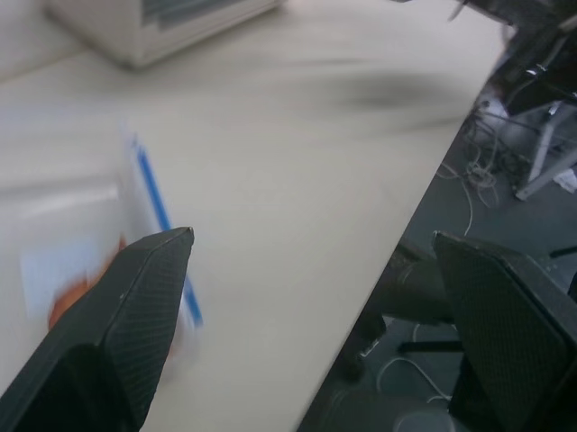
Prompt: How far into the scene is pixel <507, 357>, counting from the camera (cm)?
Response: 6.8

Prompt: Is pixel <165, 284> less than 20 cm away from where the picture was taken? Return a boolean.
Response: True

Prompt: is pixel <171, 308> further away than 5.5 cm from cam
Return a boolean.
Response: True

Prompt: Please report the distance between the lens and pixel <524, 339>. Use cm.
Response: 6.4

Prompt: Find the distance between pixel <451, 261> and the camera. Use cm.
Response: 9.2

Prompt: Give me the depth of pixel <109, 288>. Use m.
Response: 0.065

